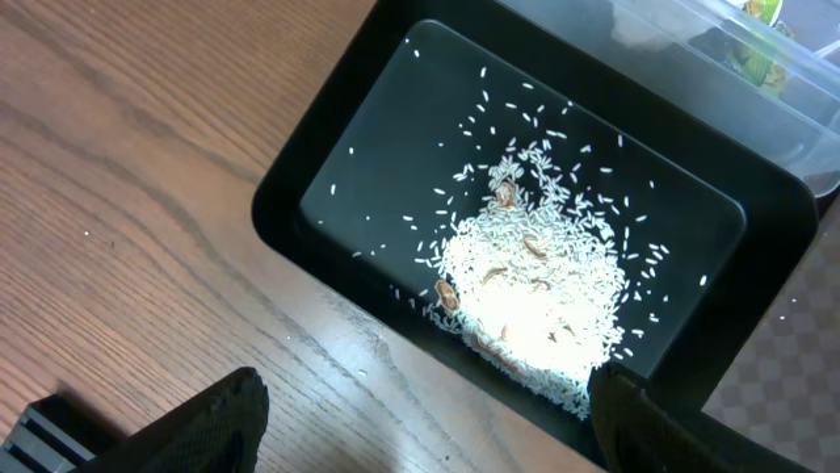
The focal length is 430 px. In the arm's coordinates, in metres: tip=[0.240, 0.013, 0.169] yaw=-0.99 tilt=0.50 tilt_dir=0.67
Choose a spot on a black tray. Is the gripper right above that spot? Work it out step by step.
Black tray: pixel (733, 224)
Spot straight below the gripper: (434, 301)
Gap right in the image ≈ 0.186 m
Gap up in the image ≈ 0.052 m
Image right, in the arm's axes = (cos(yaw), sin(yaw)) = (cos(-0.99), sin(-0.99)) = (0.549, -0.836)
Image up, in the arm's axes = (-sin(yaw), cos(yaw)) = (0.836, 0.549)
Move = gap right × image right + gap up × image up = 0.186 × (0.549, -0.836) + 0.052 × (0.836, 0.549) = (0.146, -0.127) m
New position = tip + move = (0.240, 0.013) + (0.146, -0.127) = (0.386, -0.114) m
Length of the move = √(0.146² + (-0.127)²) = 0.194 m
Lined up (within 0.02 m)? 0.194 ≥ 0.02, so no
